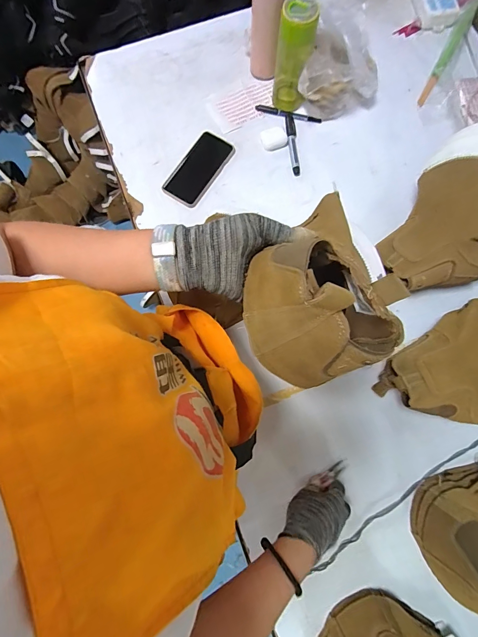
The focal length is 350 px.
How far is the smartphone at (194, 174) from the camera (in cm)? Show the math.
Edges: (221, 138), (176, 200)
True size across the view ≈ 15.6 cm
Size in the image = sqrt((221 - 176)^2 + (200 - 138)^2) = 77 px
Depth = focal length * true size / size in the image = 350 * 15.6 / 77 = 70.9 cm
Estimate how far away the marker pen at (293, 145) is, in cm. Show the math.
Edges: (288, 113), (296, 177)
True size across the view ≈ 13.2 cm
Size in the image = sqrt((296 - 288)^2 + (177 - 113)^2) = 64 px
Depth = focal length * true size / size in the image = 350 * 13.2 / 64 = 72.2 cm
